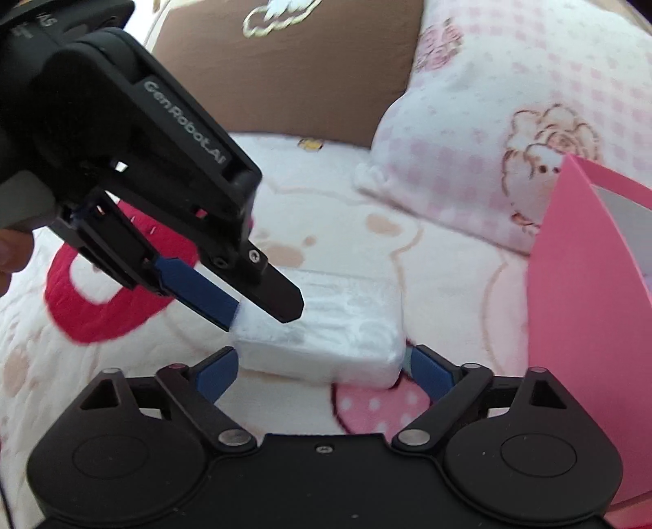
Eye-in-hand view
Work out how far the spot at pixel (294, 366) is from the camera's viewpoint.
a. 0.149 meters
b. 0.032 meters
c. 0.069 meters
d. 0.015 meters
a
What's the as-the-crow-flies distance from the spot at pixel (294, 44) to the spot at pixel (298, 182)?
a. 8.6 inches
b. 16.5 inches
a
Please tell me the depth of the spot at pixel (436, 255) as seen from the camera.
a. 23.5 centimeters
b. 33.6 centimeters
a
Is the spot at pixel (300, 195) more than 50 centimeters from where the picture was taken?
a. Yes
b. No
b
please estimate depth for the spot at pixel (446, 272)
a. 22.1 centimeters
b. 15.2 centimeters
a
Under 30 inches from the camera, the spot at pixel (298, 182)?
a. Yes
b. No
a
